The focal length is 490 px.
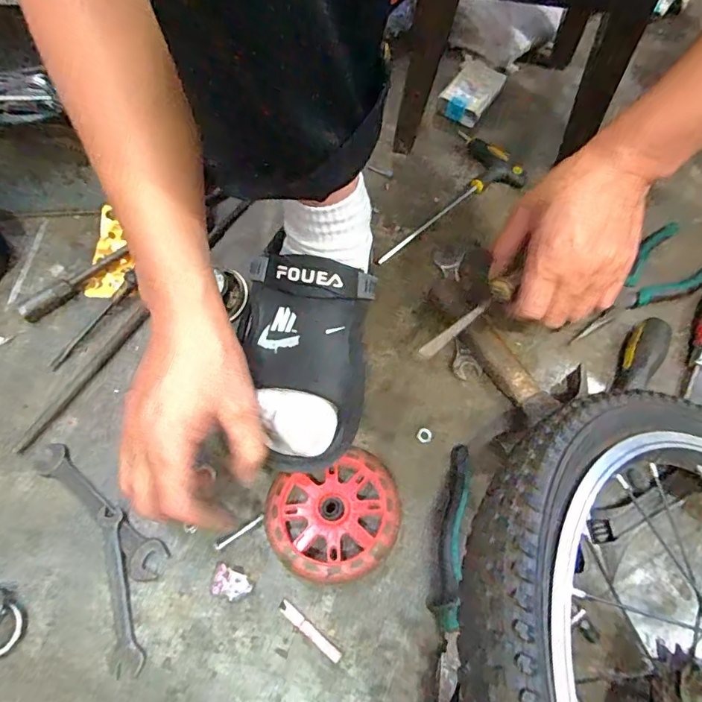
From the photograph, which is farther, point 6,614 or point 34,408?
point 34,408

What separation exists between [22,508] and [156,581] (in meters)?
0.127

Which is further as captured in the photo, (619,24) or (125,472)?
(619,24)

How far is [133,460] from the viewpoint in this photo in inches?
12.06

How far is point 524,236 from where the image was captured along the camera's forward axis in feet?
1.309

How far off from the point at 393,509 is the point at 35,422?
31.6 centimetres

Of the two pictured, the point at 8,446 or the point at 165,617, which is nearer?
the point at 165,617

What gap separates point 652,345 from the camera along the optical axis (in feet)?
1.425

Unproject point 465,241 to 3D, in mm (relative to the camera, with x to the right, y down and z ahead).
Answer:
(122, -117, 518)

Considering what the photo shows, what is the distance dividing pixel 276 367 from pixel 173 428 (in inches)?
4.43

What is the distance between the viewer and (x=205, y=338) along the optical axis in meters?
0.304

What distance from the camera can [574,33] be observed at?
0.629 meters

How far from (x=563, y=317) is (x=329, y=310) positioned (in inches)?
7.46

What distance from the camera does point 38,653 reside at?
0.344 m

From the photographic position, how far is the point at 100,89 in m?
0.278

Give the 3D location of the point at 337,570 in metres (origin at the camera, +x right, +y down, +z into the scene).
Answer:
(-0.010, 0.159, 0.352)

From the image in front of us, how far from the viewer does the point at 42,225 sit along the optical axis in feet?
1.697

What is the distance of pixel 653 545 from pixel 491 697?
0.899 feet

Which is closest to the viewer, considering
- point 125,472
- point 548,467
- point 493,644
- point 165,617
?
point 493,644

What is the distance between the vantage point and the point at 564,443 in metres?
0.277

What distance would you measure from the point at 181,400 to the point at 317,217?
165 millimetres

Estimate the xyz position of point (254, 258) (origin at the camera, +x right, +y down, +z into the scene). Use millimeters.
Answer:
(-105, -101, 527)

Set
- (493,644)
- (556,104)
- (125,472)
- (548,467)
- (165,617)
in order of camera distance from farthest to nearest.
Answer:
1. (556,104)
2. (165,617)
3. (125,472)
4. (548,467)
5. (493,644)
